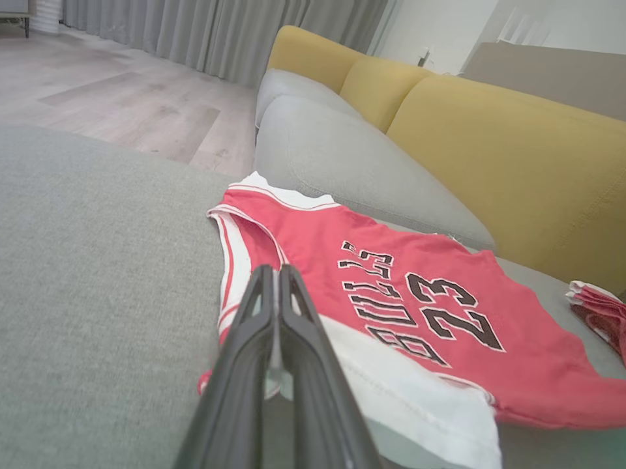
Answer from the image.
[INFO] point (200, 236) distance from viewpoint (mm): 282
[INFO] point-to-point distance point (134, 62)–point (69, 30) (mm): 995
[INFO] sensor-to-point (49, 182) distance (mm): 267
[INFO] distance camera to point (535, 251) (mm): 782
[INFO] estimated depth of point (248, 42) (mm): 3237
[INFO] nearer to lens (point (69, 30) / point (41, 353)): point (41, 353)
[INFO] depth to point (134, 62) (mm): 2517
